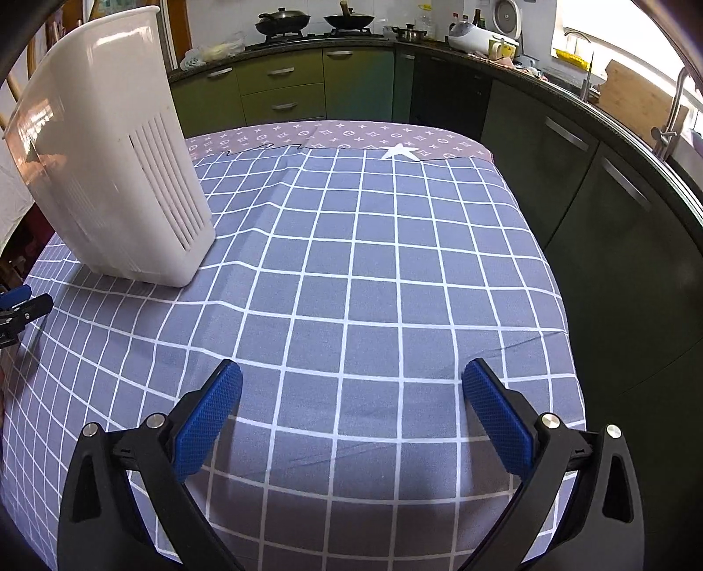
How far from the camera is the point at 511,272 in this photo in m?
0.146

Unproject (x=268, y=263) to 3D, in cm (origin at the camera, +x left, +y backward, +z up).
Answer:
(4.7, -15.3, 1.6)

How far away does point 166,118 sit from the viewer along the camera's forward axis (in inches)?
3.48

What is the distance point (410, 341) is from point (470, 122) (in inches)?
35.77

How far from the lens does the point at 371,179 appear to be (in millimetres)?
202

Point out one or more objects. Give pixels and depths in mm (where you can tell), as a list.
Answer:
- tall utensil holder (110, 162)
- checked table (374, 286): 142 mm

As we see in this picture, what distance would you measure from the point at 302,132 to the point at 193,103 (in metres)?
1.440

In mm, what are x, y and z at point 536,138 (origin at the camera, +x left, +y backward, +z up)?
(-455, -463, 369)

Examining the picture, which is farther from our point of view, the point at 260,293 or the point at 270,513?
the point at 260,293

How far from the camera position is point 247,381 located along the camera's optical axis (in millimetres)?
113

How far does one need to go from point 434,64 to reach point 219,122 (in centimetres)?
119.2

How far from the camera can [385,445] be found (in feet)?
0.316

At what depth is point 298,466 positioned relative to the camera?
0.300 ft

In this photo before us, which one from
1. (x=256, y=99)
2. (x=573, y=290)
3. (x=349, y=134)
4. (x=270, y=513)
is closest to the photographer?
(x=270, y=513)

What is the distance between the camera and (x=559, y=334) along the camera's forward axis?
11.9 cm

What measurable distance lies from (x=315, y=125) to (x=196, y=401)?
0.308 metres

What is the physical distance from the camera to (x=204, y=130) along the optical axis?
1236mm

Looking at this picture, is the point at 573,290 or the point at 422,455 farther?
the point at 573,290
